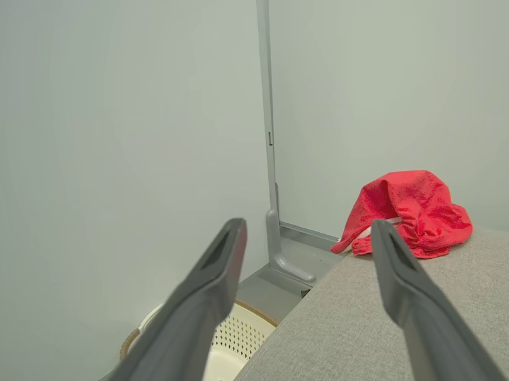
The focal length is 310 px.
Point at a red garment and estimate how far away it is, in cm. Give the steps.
Position in the image: (408, 194)
Edges: (352, 210), (468, 217)
Span in the image = √((468 - 352)² + (217 - 210)²) = 116 px
Real span ≈ 18.9 cm
Depth = focal length · real span / span in the image = 310 · 18.9 / 116 = 50.5 cm
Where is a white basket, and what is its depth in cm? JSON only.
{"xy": [246, 326], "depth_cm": 67.7}
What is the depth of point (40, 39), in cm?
40.1
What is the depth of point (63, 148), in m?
0.45
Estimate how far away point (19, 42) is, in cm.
38.4
